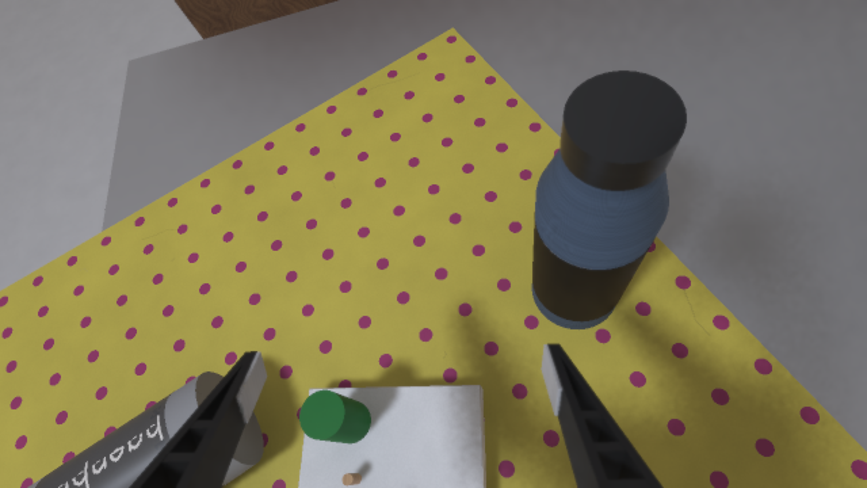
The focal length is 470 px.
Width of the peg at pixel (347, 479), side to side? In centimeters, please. 0.5 cm
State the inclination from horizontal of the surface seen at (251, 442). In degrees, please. 90°
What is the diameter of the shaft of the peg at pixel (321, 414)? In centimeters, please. 1.9 cm
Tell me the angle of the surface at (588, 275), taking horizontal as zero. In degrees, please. 90°
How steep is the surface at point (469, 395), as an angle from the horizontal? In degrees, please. 0°
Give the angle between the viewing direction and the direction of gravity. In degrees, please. 27°
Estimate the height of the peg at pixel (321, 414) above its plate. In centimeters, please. 3.6 cm
